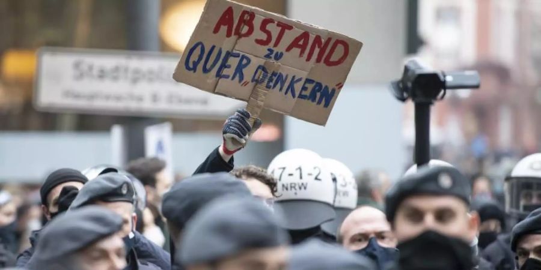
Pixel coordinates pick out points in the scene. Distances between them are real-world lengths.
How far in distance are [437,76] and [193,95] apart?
15.4 feet

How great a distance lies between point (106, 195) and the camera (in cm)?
719

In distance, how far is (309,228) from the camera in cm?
792

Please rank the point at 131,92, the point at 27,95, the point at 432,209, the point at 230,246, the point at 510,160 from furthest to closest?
the point at 510,160 > the point at 27,95 > the point at 131,92 > the point at 432,209 > the point at 230,246

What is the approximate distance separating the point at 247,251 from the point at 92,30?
18878 mm

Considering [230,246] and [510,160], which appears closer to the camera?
[230,246]

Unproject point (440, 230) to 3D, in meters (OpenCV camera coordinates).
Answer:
(0.52, 0.29, 5.46)

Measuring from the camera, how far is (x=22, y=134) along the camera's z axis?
75.8 ft

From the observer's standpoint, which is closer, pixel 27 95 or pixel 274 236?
pixel 274 236

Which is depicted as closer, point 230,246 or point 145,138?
point 230,246

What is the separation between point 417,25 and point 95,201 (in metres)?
10.7

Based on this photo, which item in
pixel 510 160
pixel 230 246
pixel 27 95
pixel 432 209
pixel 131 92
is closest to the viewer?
pixel 230 246

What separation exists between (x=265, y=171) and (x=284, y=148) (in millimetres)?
13184

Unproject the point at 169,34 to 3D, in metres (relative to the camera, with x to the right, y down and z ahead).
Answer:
(-1.22, -1.21, 21.42)

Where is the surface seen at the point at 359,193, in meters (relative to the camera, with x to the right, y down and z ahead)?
(0.71, 0.47, 14.20)

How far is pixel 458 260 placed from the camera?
17.6 feet

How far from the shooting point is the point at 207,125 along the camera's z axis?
22.8 meters

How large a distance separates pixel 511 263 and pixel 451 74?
2.14 m

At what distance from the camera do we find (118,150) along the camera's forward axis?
45.4ft

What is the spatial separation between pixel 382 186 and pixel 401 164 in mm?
6929

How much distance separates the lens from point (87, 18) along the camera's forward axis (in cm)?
2332

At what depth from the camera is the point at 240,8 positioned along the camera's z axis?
771 centimetres

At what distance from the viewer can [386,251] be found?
8.17 meters
